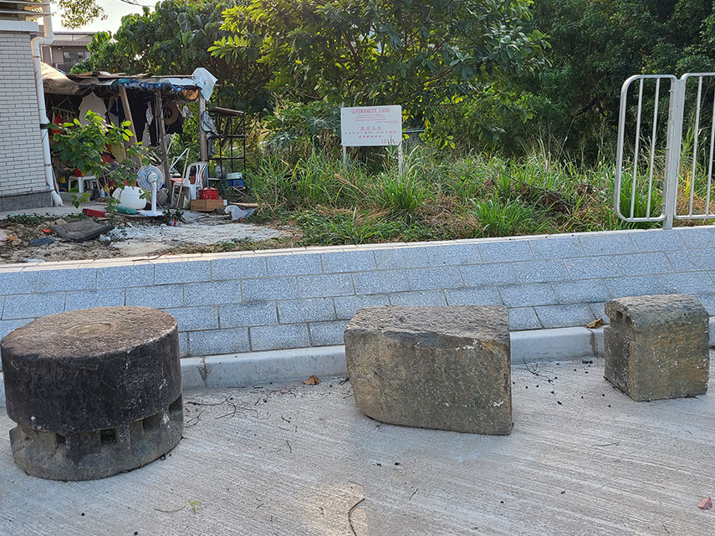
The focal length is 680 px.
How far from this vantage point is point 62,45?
34403 mm

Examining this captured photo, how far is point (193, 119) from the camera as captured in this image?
48.7 feet

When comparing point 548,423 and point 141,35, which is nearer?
point 548,423

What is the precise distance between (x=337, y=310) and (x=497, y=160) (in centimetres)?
461

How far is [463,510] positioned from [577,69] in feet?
66.2

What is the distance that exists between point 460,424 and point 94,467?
2132 mm

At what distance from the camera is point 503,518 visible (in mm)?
3390

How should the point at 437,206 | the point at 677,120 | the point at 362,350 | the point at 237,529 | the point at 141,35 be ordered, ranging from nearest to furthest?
1. the point at 237,529
2. the point at 362,350
3. the point at 677,120
4. the point at 437,206
5. the point at 141,35

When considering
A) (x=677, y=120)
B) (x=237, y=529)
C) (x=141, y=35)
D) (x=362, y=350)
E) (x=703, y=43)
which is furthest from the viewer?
(x=141, y=35)

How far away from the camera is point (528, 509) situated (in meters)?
3.45

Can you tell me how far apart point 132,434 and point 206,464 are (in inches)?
17.8

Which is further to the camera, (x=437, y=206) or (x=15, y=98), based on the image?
(x=15, y=98)

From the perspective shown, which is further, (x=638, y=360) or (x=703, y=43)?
(x=703, y=43)

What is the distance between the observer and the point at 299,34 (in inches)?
395

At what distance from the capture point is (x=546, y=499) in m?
3.54

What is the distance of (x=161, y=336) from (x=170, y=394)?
1.14 feet

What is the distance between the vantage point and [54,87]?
43.1 feet

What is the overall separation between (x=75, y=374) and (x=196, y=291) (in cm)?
181

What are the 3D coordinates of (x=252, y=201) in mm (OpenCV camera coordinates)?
(-1845, -1170, 11788)

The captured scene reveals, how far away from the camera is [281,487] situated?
365 cm

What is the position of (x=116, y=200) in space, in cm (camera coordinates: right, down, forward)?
(-386, -108, 1069)

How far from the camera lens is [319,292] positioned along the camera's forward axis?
5.50 m

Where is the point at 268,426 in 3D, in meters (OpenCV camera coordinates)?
(-0.56, 1.00, 4.35)
